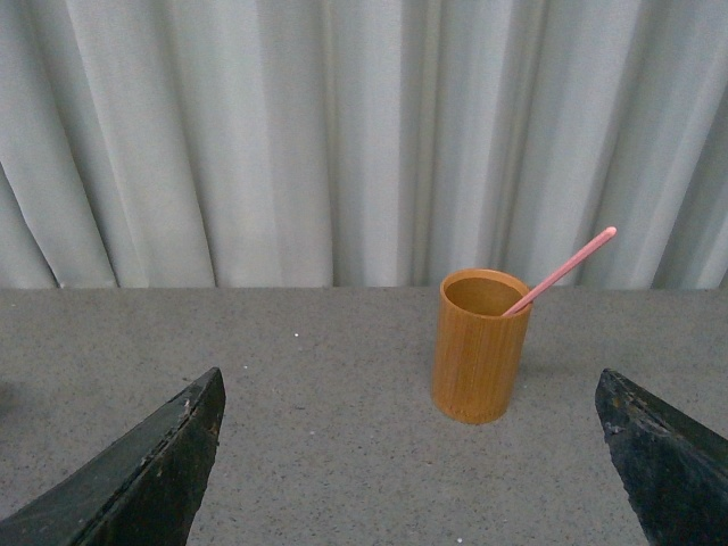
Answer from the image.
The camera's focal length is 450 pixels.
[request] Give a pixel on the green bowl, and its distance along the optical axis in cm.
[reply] Not visible.
[request] depth of the surface at column 55, row 157
[reply] 54.7 cm.
[request] Please report the distance between the lens and the surface at column 287, row 264.
[reply] 63.0 cm.
[request] At what distance from the camera does the holder appear?
[reply] 38.7 cm.
